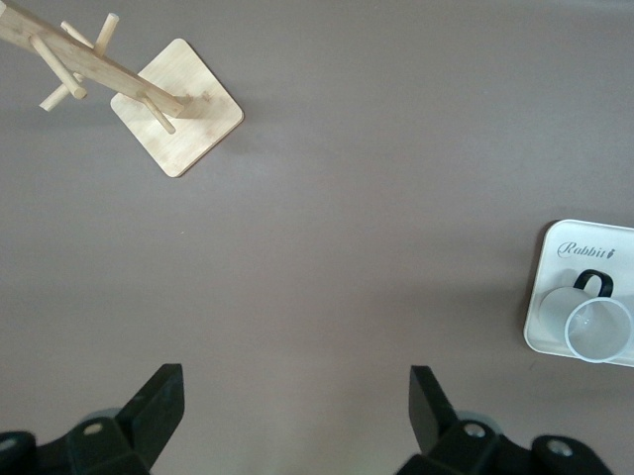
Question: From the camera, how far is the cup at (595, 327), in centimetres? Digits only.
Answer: 60.1

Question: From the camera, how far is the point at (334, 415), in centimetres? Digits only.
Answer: 66.7

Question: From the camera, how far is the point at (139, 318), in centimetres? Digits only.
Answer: 66.5

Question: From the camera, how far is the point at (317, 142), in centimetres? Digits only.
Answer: 61.3

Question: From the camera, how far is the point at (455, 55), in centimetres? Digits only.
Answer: 58.4

